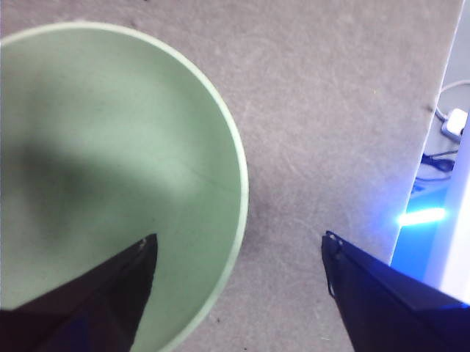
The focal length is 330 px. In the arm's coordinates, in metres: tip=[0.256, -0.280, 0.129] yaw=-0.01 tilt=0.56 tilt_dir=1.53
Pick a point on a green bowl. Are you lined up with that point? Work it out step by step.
Green bowl: pixel (123, 149)
Going straight down, the gripper lands at: (239, 243)
Offset right in the picture ≈ -0.074 m
Offset up in the picture ≈ 0.059 m
Picture right, in the arm's axes = (cos(yaw), sin(yaw)) = (cos(-0.01), sin(-0.01)) = (1.000, -0.010)
Picture up, in the arm's axes = (-sin(yaw), cos(yaw)) = (0.010, 1.000)
Move = offset right * picture right + offset up * picture up = -0.074 * (1.000, -0.010) + 0.059 * (0.010, 1.000) = (-0.073, 0.060) m
Target = tip + move = (0.256, -0.280) + (-0.073, 0.060) = (0.183, -0.220) m
Length of the move = sqrt((-0.073)^2 + 0.060^2) = 0.094 m
Lined up (within 0.02 m)? 0.094 >= 0.02, so no
